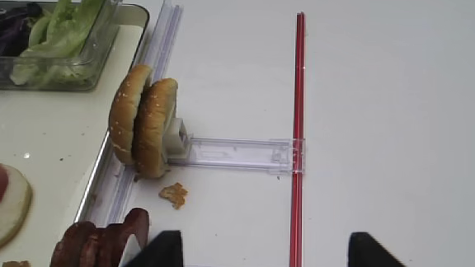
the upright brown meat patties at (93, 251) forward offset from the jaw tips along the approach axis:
14.1 cm
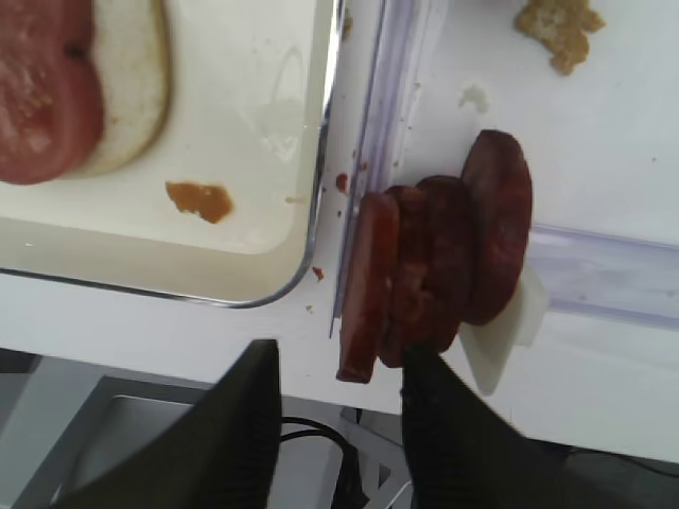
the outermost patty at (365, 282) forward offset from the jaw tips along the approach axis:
2.5 cm
